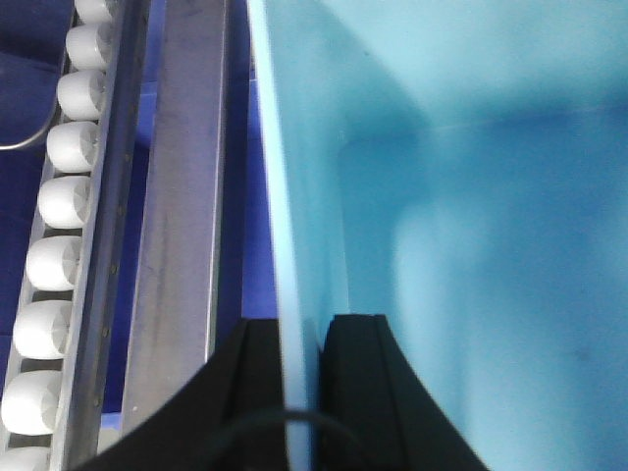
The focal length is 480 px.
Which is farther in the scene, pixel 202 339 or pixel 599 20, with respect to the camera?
pixel 202 339

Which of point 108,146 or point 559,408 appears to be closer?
point 559,408

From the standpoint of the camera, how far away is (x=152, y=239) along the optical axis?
22.6 cm

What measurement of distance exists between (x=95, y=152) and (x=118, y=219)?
1.62 inches

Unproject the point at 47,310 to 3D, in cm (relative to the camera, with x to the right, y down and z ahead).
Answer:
(-12.7, 5.0, 25.0)

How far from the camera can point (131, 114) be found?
1.044ft

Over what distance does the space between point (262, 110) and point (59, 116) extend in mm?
243

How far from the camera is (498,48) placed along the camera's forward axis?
0.17 metres

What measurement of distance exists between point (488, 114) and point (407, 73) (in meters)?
0.05

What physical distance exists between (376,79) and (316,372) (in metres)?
0.12

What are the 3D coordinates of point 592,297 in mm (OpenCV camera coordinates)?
(113, 33, 190)

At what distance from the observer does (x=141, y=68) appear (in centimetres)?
34.0

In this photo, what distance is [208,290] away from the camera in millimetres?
217

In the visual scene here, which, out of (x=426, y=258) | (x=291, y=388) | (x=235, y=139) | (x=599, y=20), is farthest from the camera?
(x=235, y=139)

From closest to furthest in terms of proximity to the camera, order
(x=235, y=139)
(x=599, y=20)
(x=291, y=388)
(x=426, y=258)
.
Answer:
(x=291, y=388) → (x=599, y=20) → (x=426, y=258) → (x=235, y=139)

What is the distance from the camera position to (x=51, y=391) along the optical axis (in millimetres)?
237

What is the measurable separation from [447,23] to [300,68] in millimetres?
53

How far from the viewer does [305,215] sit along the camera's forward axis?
12.5cm

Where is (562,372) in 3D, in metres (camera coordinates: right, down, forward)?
(0.101, 0.061, 0.188)

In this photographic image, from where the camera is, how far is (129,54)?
0.32 m

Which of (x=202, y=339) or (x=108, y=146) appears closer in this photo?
(x=202, y=339)

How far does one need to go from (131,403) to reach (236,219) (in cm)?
9.6

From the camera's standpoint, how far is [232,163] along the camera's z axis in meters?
0.25
